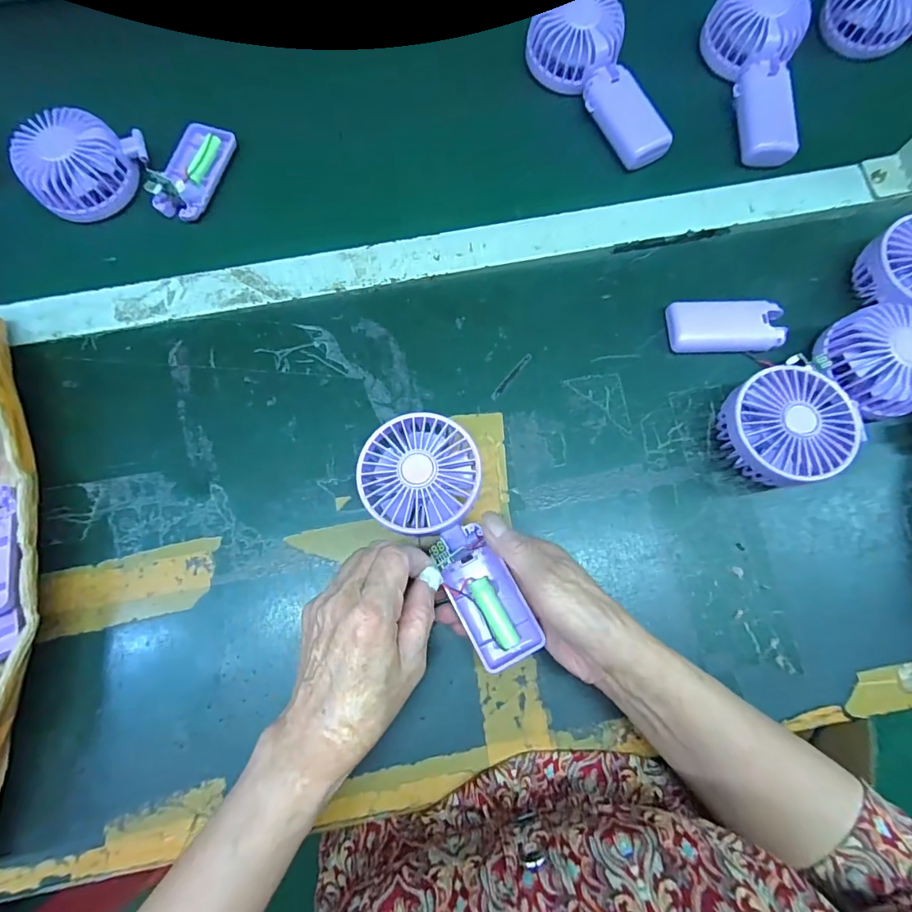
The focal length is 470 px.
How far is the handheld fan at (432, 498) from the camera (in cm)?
32.2
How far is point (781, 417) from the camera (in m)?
0.333
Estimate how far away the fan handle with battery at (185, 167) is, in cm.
41.8
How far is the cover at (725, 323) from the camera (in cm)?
39.1
